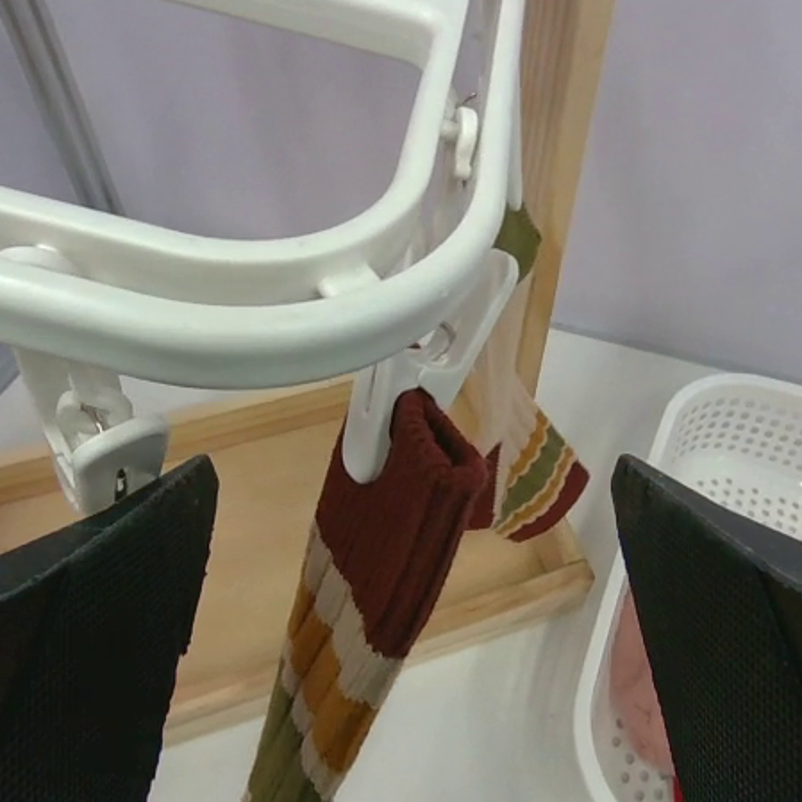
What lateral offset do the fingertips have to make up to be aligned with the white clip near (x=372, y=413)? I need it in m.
left: 0.007 metres
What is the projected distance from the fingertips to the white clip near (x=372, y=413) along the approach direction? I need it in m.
0.007 metres
